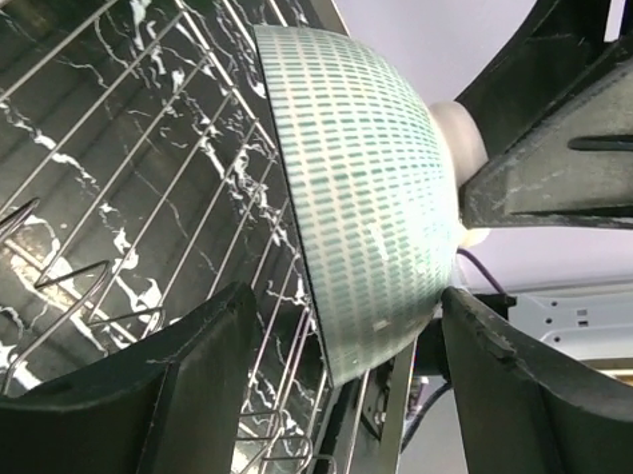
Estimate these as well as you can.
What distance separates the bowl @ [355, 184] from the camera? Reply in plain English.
11.8 centimetres.
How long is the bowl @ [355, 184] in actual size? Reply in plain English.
Somewhere around 8.6 centimetres.
